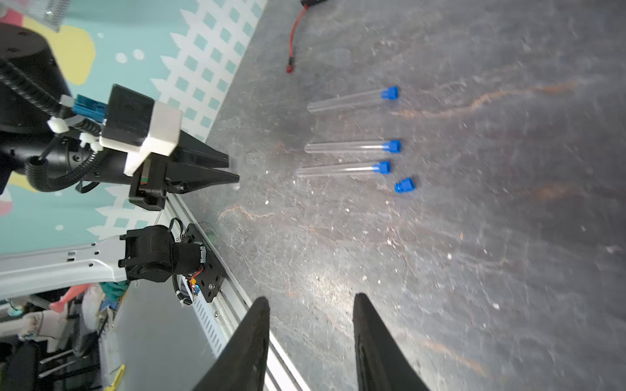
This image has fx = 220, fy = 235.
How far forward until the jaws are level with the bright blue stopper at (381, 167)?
21 cm
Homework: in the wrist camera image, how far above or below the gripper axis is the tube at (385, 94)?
6 cm up
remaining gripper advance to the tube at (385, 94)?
28 cm
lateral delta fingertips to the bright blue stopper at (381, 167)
10 cm to the right
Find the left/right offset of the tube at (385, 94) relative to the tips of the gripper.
11 cm to the right
